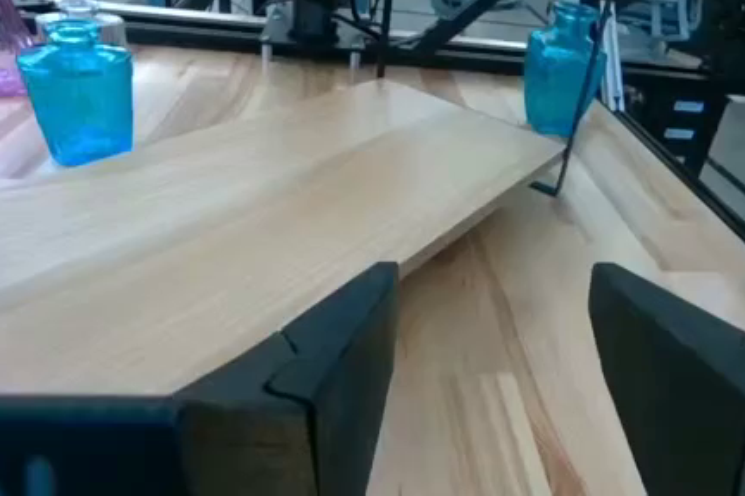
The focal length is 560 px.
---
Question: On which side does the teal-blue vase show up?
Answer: left

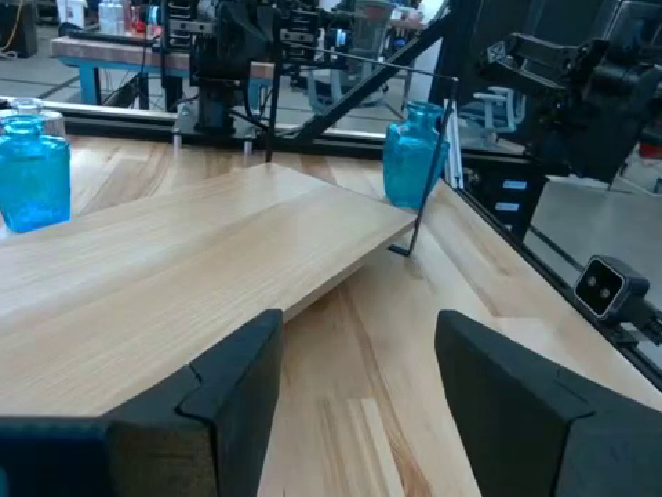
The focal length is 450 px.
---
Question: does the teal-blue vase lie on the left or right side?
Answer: left

